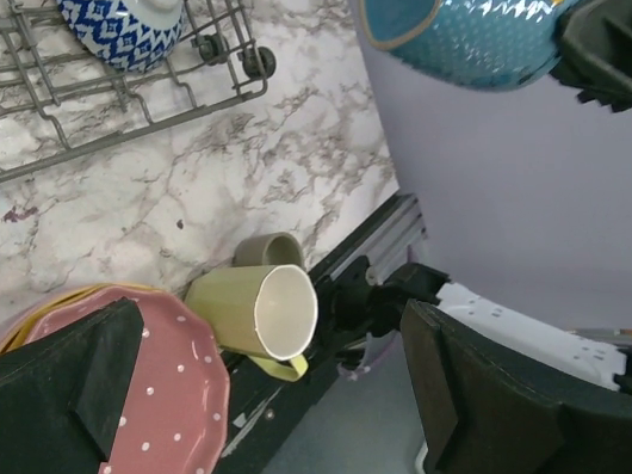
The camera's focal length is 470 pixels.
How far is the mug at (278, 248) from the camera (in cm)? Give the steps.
Actual size ≈ 7.1 cm
Opposite edges: (236, 248), (302, 249)
Size in pixels = √((302 - 236)² + (249 - 248)²) = 66 px
Depth = focal length · actual size / size in pixels = 470 · 7.1 / 66 = 50.6 cm
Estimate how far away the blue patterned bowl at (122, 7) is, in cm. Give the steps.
Actual size ≈ 9.7 cm
Opposite edges: (63, 16), (184, 16)
Size in pixels = 184 - 63 = 121 px
Depth = focal length · actual size / size in pixels = 470 · 9.7 / 121 = 37.7 cm
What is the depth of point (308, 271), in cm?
61.5
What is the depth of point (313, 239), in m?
0.624
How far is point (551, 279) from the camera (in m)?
0.774
